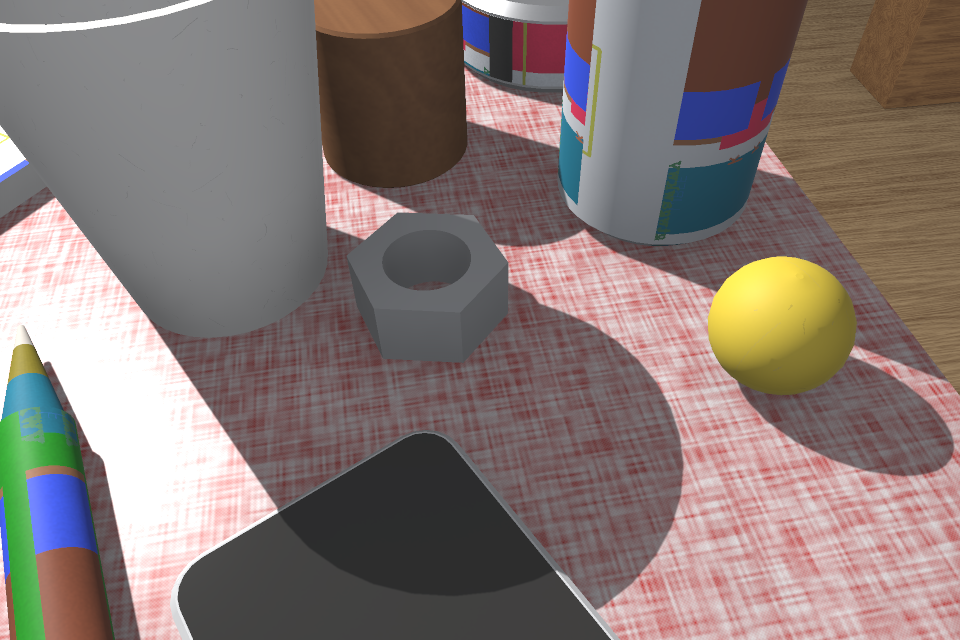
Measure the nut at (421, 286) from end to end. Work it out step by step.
Physical size ≈ 4.2 cm
Opposite edges: (352, 284), (507, 290)
Size in pixels = √((507 - 352)² + (290 - 284)²) = 155 px
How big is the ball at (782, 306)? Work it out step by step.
Physical size ≈ 3.3 cm
Opposite edges: (782, 256), (782, 394)
Size in pixels = 394 - 256 = 138 px
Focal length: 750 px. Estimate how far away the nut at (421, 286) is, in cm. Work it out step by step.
Distance from the camera = focal length · physical size / size in pixels = 750 · 4.2 / 155 = 20.3 cm
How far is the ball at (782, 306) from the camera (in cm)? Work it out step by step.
Distance from the camera = focal length · physical size / size in pixels = 750 · 3.3 / 138 = 17.9 cm
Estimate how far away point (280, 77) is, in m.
0.17
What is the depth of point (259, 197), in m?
0.18
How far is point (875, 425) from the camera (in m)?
0.19
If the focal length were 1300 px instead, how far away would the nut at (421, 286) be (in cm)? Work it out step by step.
Distance from the camera = focal length · physical size / size in pixels = 1300 · 4.2 / 155 = 35.2 cm
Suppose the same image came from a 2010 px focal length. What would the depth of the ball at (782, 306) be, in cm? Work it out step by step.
Distance from the camera = focal length · physical size / size in pixels = 2010 · 3.3 / 138 = 48.1 cm
